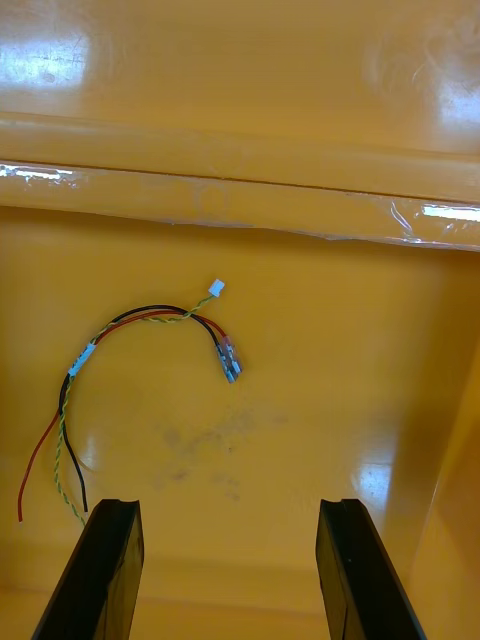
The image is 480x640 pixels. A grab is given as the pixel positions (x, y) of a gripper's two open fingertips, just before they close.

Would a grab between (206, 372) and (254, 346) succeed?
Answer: Yes

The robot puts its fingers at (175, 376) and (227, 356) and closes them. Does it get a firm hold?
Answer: No

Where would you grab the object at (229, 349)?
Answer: [[202, 367], [256, 347]]

